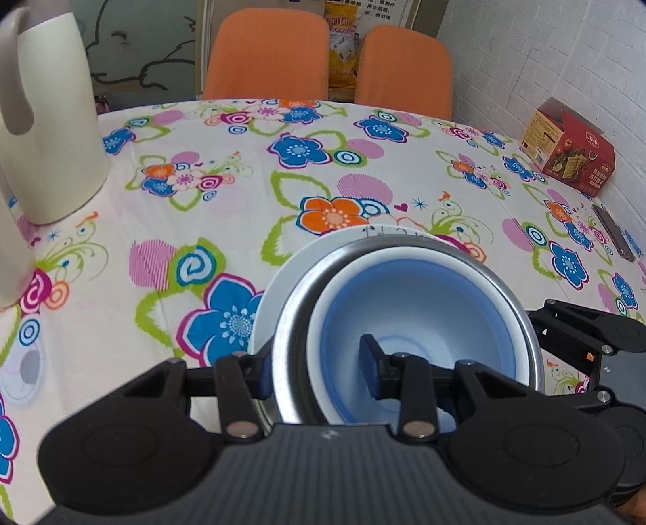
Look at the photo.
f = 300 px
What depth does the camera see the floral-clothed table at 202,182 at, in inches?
11.2 inches
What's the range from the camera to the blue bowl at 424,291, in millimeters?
157 millimeters
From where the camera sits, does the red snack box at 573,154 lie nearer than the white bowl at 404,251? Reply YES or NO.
NO
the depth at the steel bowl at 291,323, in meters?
0.121 meters
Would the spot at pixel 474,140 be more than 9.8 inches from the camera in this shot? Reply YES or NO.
YES
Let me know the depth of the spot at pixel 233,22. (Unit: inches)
24.3 inches
